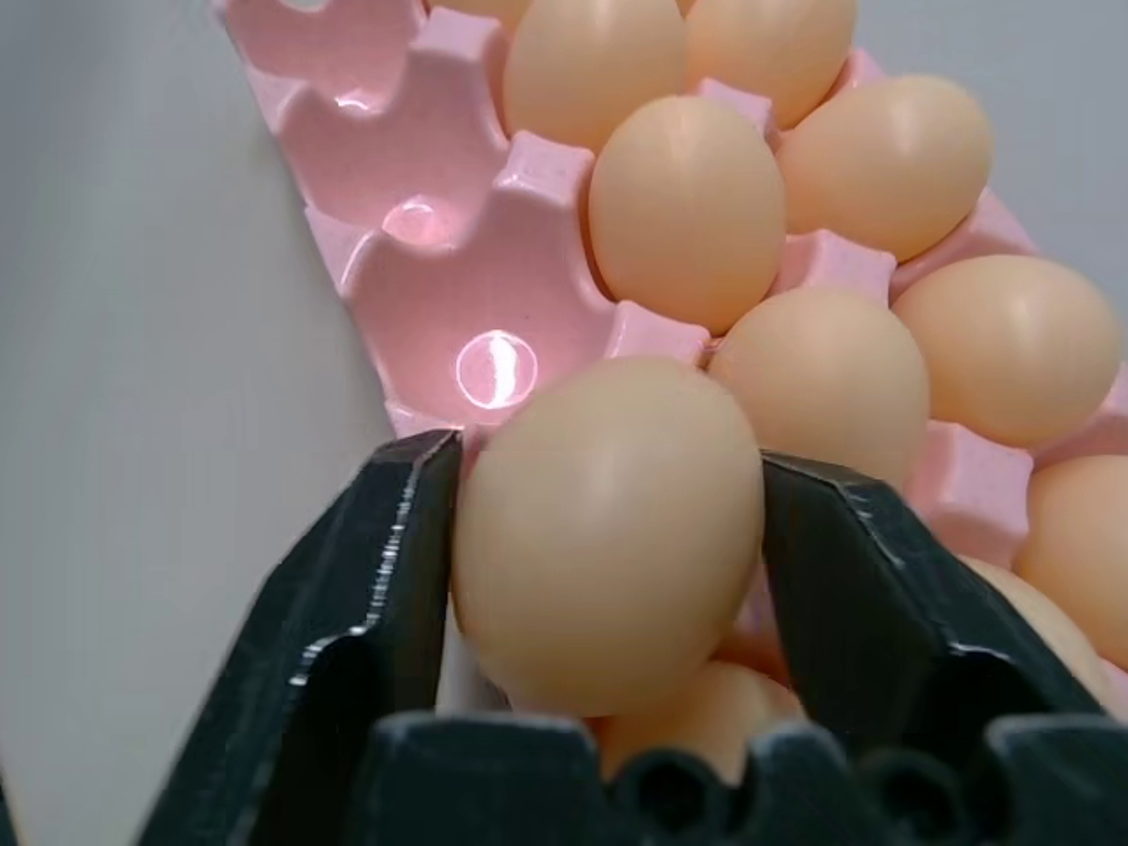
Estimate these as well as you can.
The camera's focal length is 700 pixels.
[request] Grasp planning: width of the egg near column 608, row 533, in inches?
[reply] I'd estimate 1.5 inches.
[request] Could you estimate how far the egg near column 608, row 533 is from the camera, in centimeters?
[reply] Around 7.7 centimeters.
